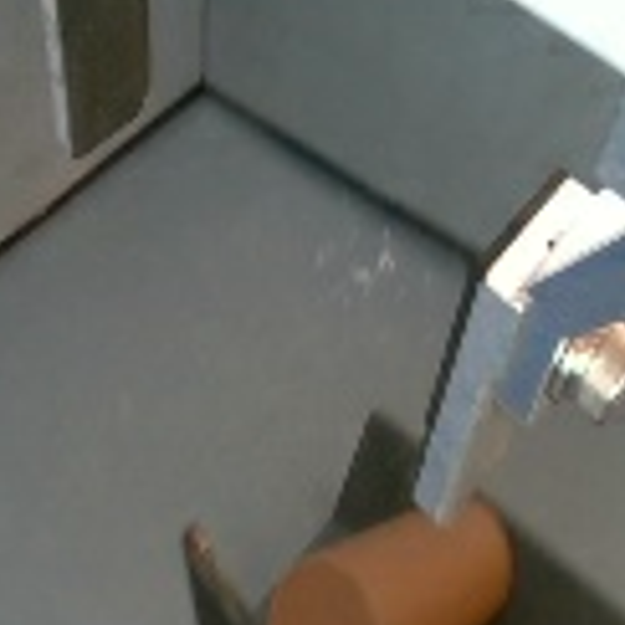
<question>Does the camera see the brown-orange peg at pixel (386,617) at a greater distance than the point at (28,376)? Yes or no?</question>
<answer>no</answer>
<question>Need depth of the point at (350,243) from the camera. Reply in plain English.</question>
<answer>Maybe 468mm.</answer>
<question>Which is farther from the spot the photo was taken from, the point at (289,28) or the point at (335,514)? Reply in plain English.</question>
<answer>Looks like the point at (289,28).</answer>
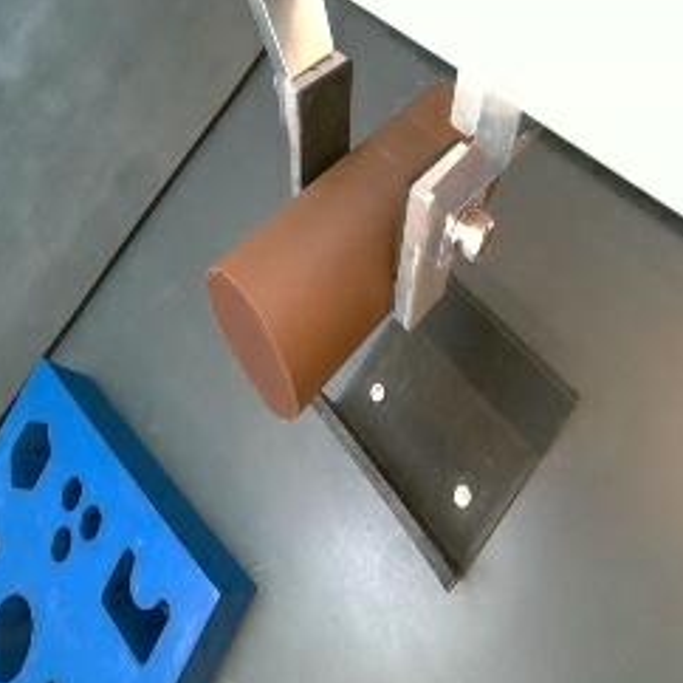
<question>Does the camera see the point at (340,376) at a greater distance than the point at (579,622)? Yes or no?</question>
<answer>yes</answer>
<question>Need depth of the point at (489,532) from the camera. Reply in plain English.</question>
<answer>Maybe 272mm.</answer>
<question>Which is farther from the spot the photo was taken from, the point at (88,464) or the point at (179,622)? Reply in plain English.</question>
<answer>Looks like the point at (88,464).</answer>
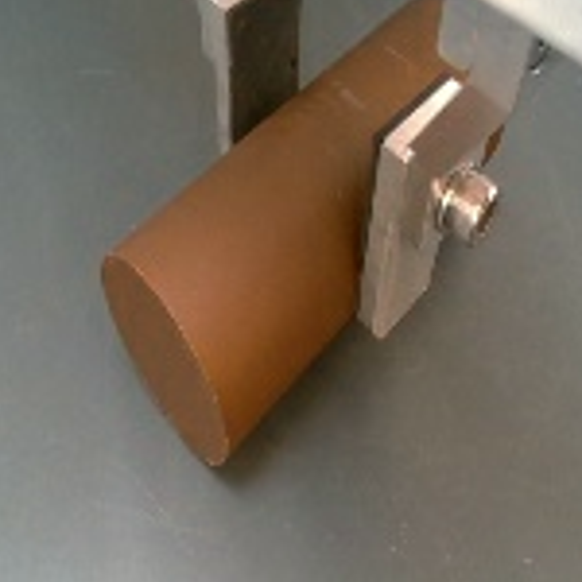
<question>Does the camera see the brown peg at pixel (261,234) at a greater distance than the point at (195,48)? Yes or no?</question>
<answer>no</answer>
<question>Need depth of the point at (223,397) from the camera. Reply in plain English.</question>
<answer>Maybe 117mm.</answer>
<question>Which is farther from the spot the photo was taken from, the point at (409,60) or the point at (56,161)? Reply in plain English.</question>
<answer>Looks like the point at (56,161).</answer>
